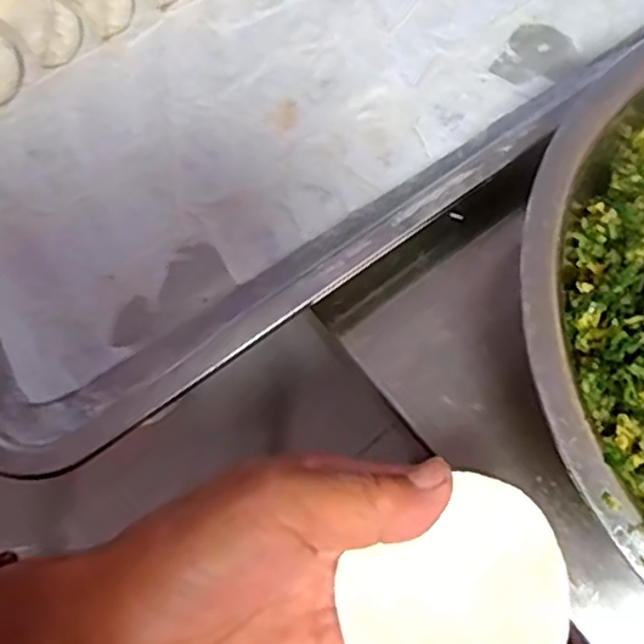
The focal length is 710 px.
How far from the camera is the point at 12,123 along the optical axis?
0.397m

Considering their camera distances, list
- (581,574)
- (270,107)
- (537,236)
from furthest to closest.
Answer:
(270,107)
(581,574)
(537,236)

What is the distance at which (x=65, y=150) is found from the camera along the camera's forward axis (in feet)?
1.279

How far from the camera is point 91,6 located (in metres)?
0.397

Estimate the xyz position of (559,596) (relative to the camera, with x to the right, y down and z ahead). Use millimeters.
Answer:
(81, 91, 252)

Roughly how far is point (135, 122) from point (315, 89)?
101 mm

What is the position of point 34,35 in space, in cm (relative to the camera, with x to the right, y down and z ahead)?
(-16.1, -16.2, 38.9)

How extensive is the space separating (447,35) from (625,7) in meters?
0.106

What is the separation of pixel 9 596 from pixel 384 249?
18.4cm

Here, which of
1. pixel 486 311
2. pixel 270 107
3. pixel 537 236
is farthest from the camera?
pixel 270 107

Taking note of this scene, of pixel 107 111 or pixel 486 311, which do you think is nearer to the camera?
pixel 486 311

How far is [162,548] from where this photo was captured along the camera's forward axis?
21.9cm

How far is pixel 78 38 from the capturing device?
1.317 feet

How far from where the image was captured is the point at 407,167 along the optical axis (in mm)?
370

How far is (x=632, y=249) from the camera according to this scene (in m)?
0.280

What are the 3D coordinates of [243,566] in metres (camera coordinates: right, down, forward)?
(-0.022, 0.069, 0.220)

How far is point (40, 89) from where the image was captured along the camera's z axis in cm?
40.2

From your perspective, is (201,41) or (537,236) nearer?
(537,236)

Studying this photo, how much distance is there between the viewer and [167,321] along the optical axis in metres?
0.365

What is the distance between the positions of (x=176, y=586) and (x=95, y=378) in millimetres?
163

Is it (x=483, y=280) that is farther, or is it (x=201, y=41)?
(x=201, y=41)

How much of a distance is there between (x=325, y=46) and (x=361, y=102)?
42 mm
